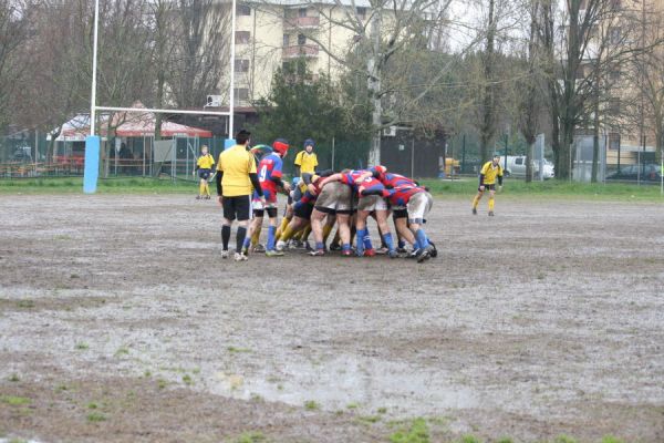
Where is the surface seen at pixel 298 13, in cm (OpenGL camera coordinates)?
(-143, 879, -5138)

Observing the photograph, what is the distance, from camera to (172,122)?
2680 inches

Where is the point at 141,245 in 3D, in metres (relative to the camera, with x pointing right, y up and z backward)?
(-3.35, -0.42, -21.25)

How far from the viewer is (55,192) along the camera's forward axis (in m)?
43.4

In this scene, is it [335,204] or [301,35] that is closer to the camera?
[335,204]

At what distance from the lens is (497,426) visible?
778 centimetres

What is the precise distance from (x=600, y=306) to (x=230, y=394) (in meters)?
6.65

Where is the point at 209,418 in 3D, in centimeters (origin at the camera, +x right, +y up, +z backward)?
(-79, -127, -784)

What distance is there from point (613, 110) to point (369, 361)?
56.8 m

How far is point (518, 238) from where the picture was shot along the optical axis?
25.1 meters

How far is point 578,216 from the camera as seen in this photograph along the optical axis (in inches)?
1369

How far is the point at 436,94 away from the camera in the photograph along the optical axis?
5231 cm

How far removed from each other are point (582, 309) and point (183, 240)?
1048 centimetres

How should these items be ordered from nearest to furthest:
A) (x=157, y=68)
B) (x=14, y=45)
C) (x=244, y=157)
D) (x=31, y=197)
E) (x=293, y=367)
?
1. (x=293, y=367)
2. (x=244, y=157)
3. (x=31, y=197)
4. (x=14, y=45)
5. (x=157, y=68)

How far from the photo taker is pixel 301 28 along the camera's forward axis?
49.5 m

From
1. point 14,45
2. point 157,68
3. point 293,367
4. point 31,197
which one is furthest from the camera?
point 157,68

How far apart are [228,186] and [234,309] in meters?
5.96

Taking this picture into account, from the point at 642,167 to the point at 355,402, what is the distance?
5914 centimetres

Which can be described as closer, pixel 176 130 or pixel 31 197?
pixel 31 197

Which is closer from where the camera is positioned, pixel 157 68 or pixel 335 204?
pixel 335 204

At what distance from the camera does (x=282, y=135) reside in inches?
2050

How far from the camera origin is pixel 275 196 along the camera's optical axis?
1972cm

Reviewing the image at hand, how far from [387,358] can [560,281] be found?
6.87m
